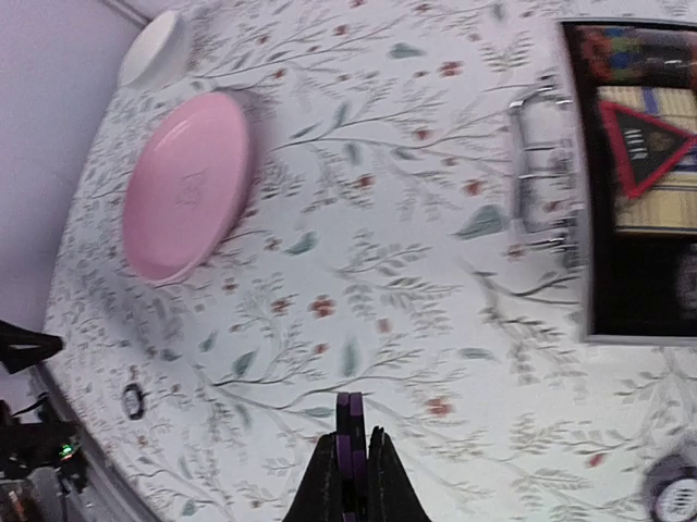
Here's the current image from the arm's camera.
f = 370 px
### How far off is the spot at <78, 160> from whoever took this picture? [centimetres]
I'd estimate 56.6 centimetres.

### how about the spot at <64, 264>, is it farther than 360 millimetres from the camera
Yes.

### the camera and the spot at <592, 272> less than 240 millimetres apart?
Yes.

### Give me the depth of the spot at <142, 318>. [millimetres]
Maybe 355 millimetres.

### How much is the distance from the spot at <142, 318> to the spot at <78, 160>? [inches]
About 17.5 inches apart.

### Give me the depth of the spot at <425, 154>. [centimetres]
Depth: 24.3 centimetres.

